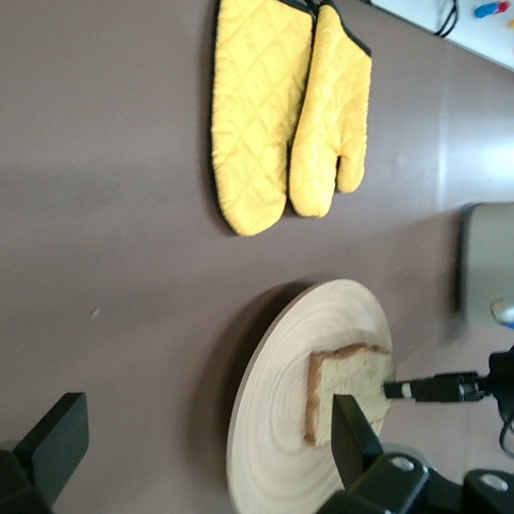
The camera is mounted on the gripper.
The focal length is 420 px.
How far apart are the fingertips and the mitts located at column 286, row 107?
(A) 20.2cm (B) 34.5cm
B
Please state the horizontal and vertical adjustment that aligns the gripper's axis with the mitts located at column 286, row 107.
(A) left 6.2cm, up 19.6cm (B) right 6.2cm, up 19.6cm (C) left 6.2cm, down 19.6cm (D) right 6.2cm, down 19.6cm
B
